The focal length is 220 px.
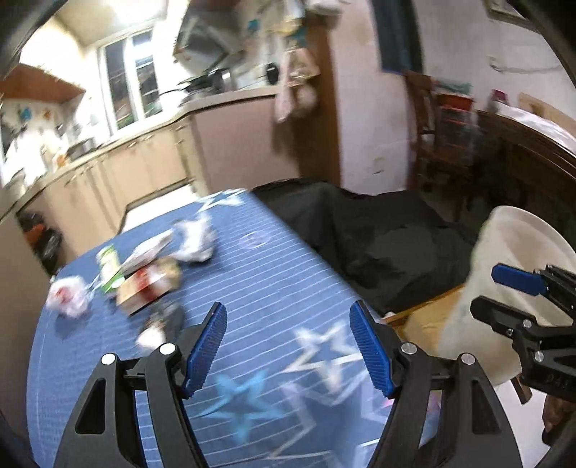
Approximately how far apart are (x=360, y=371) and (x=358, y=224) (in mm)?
764

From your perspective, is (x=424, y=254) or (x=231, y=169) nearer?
(x=424, y=254)

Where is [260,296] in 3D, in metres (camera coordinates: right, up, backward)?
(-0.032, -0.061, -0.251)

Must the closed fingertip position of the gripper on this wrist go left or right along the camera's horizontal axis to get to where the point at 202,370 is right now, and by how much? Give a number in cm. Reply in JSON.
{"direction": "left", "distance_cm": 3.5}

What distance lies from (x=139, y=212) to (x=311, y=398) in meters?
2.408

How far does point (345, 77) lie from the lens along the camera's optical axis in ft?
2.482

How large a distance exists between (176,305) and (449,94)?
6.221 ft

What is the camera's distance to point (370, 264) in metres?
0.764

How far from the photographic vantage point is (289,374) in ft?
0.571

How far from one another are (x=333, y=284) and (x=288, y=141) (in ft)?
3.413

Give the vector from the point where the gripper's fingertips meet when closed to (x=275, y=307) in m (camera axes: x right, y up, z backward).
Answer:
(-0.013, -0.034, -0.106)

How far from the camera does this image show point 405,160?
4.136 feet

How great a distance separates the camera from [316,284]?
0.843 feet

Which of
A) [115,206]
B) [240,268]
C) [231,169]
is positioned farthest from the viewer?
[115,206]

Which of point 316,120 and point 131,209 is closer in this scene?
point 316,120

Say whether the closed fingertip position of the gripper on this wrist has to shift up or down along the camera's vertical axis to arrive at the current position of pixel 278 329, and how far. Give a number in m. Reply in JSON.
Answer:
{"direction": "down", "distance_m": 0.052}

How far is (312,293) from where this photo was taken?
247mm

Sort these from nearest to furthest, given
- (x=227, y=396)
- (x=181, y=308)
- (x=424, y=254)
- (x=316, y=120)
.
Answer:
(x=227, y=396), (x=181, y=308), (x=424, y=254), (x=316, y=120)

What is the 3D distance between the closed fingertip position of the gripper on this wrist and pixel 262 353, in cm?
9.7

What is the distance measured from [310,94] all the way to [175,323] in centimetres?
95.2

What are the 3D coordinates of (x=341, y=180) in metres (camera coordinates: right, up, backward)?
(0.264, 0.317, -1.036)

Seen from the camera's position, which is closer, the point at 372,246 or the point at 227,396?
the point at 227,396

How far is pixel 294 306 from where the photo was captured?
23.6 centimetres

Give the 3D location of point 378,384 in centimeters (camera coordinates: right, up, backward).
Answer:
(3.5, -5.4, -6.8)

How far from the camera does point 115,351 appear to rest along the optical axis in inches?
7.49

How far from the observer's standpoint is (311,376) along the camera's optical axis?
170 millimetres

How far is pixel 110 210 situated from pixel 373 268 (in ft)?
6.521
